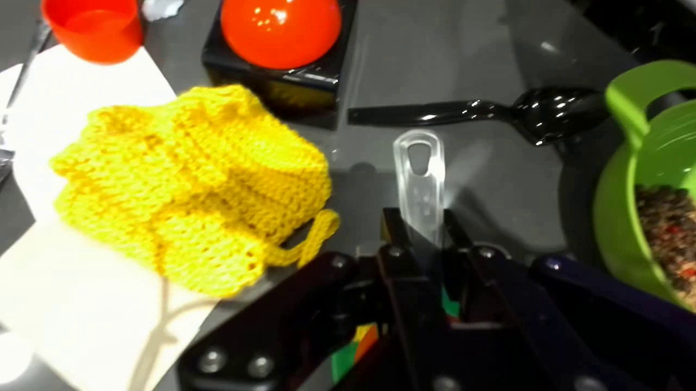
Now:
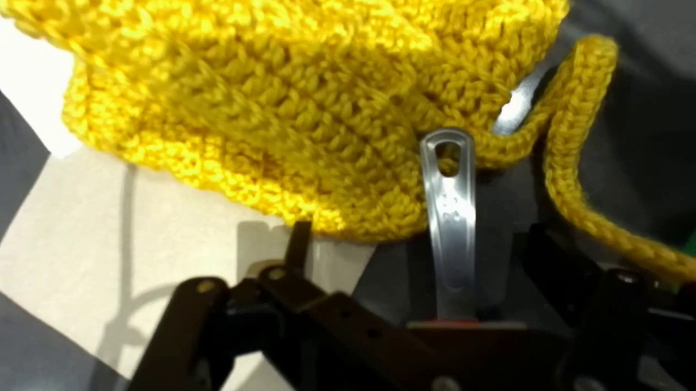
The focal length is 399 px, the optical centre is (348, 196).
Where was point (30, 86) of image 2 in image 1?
[35, 181]
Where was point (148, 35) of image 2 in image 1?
[119, 189]
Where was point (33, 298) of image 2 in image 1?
out of view
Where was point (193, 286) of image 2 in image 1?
on the gripper
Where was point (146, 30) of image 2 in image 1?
[119, 187]
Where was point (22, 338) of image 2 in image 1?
out of view
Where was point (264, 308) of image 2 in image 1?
on the gripper
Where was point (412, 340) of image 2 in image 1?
on the gripper
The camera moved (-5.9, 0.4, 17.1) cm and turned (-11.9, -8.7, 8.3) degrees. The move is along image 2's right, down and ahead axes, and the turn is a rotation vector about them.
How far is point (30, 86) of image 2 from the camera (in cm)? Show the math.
Same point in image 1: (35, 181)
Lens distortion: small
With the camera's turn undone = (35, 181) rotated by (11.9, 8.7, -8.3) degrees = (114, 140)
Disparity in x = 114 - 30 = 84 px
Pixels from centre = 114 - 348 = -234 px
Depth = (focal length * move right - pixels from centre * move ahead) / disparity = (399 * (-5.9) - (-234) * 17.1) / 84 = (-2354.1 - (-4001.4)) / 84 = 1647.3 / 84 = 19.6 cm
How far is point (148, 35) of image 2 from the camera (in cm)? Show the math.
Same point in image 1: (119, 189)
Lens distortion: small
With the camera's turn undone = (119, 189) rotated by (11.9, 8.7, -8.3) degrees = (186, 136)
Disparity in y = 136 - 35 = 101 px
Pixels from centre = 136 - 196 = -60 px
Depth = (focal length * move down - pixels from centre * move ahead) / disparity = (399 * 0.4 - (-60) * 17.1) / 101 = (159.6 - (-1026)) / 101 = 1185.6 / 101 = 11.7 cm
